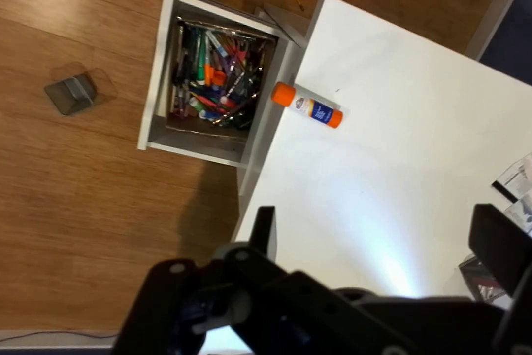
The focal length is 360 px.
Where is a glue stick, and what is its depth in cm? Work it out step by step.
Pixel: (294, 100)
Edge pixels: (273, 90), (341, 120)
Apparent size = √((341 - 273)² + (120 - 90)²) = 74 px
True size ≈ 10.5 cm
Depth = focal length · true size / apparent size = 360 · 10.5 / 74 = 51.1 cm
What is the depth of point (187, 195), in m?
1.412
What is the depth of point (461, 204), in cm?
67.0
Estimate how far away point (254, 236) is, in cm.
13.0
